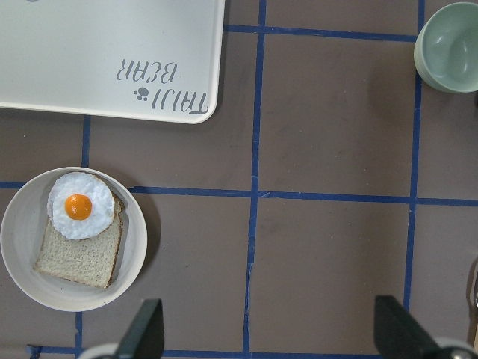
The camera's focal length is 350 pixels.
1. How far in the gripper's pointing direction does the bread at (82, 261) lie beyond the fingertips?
0.315m.
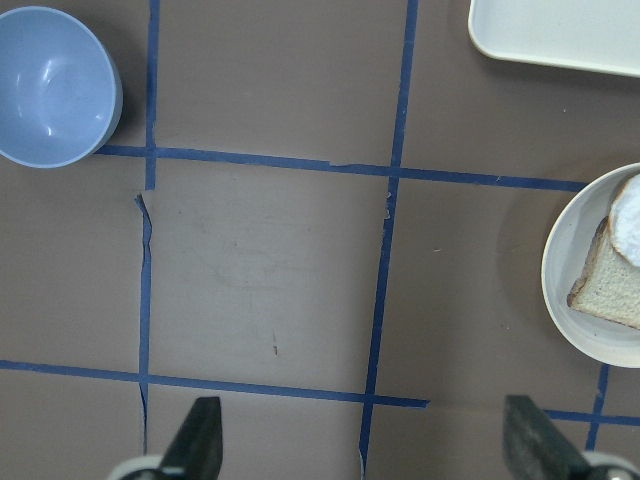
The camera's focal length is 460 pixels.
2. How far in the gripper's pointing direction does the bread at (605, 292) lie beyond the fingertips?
0.288m.
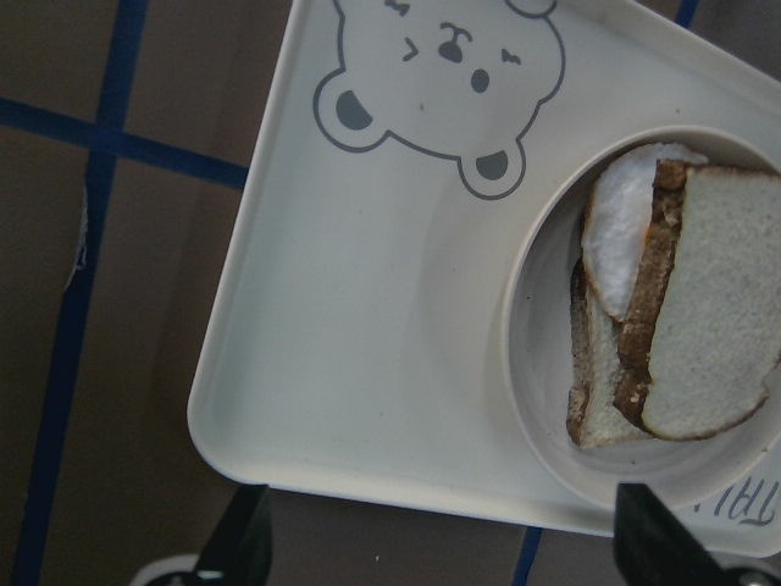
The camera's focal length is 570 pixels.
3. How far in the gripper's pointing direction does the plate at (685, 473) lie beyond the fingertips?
0.166m.
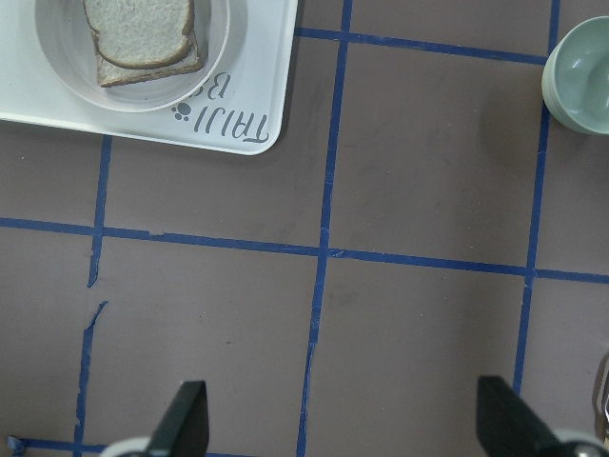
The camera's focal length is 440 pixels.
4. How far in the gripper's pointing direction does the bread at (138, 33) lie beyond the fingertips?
0.302m.
